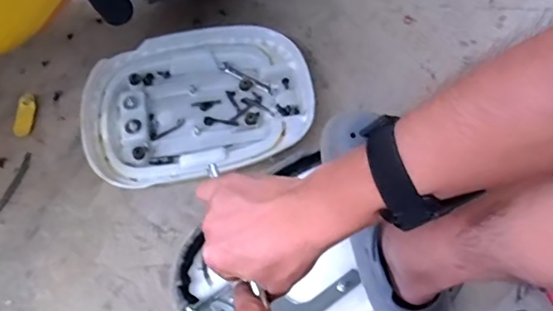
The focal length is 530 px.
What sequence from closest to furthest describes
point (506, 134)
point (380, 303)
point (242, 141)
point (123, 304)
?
point (506, 134) → point (380, 303) → point (123, 304) → point (242, 141)

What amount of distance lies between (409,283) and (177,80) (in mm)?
506

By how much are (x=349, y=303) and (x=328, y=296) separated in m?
0.03

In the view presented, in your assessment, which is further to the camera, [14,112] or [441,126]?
[14,112]

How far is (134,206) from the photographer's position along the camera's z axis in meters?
0.79

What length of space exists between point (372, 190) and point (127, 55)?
666mm

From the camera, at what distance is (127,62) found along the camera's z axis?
0.88 meters

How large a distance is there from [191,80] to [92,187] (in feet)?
0.77

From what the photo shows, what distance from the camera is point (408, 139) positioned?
30.4cm

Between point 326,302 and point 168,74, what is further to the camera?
point 168,74

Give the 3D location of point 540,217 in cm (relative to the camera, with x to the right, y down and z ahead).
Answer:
(18.6, 4.4, 37.3)

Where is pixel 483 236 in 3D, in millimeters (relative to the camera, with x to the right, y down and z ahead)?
(172, 68, 439)

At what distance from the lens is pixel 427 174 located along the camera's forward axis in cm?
30.2

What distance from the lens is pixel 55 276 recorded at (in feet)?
2.47

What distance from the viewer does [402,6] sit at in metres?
0.95

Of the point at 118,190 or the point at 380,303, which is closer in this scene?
the point at 380,303

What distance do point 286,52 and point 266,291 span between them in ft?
1.81

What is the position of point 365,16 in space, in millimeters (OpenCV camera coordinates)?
(158, -247, 940)

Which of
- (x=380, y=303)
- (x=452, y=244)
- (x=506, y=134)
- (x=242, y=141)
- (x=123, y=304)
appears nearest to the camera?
(x=506, y=134)

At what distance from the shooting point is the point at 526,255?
397mm

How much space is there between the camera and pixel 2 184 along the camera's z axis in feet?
2.69

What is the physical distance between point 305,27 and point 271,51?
10.4 cm

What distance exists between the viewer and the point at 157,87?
0.88m
